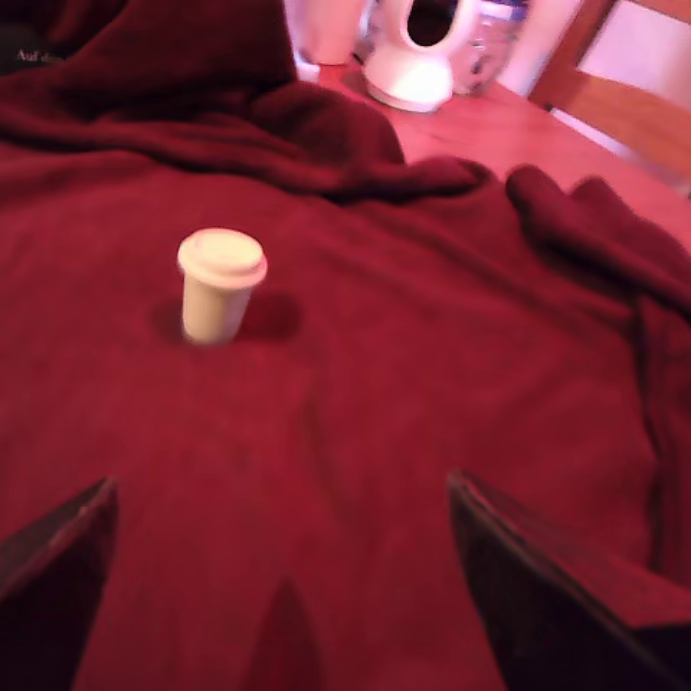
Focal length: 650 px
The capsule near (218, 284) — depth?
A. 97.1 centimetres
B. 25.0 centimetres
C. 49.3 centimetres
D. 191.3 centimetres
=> B
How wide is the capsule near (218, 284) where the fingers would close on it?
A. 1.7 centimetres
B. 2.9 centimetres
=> B
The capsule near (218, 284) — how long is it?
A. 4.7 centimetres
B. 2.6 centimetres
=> A
